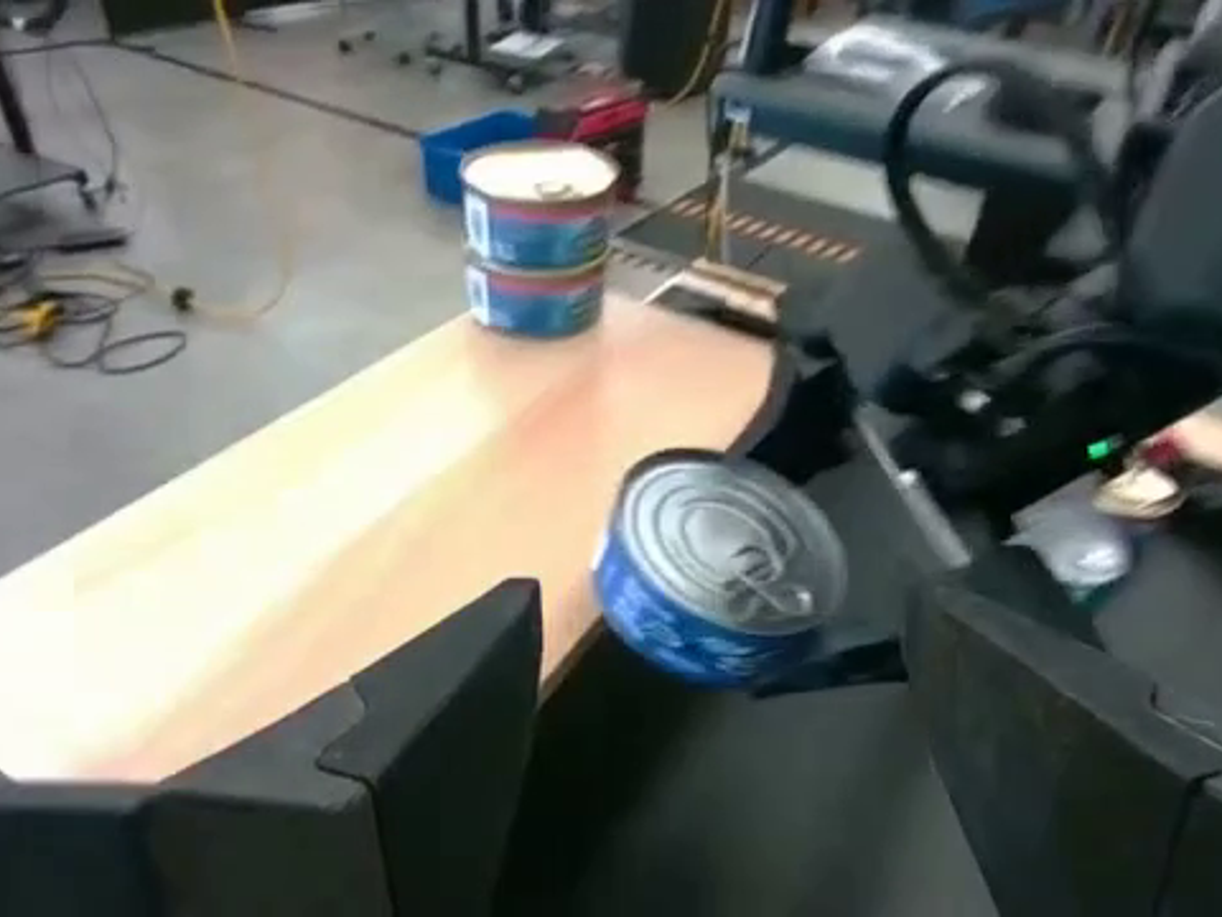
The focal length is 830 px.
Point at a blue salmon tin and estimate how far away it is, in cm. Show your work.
Location: (721, 569)
Opposite edges: (606, 527), (830, 613)
Size in pixels = √((830 − 606)² + (613 − 527)²) = 240 px
True size ≈ 8.0 cm
Depth = focal length × true size ÷ size in pixels = 830 × 8.0 ÷ 240 = 27.7 cm
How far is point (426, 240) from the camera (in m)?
2.86
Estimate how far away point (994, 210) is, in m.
0.93
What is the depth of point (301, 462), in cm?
37.3
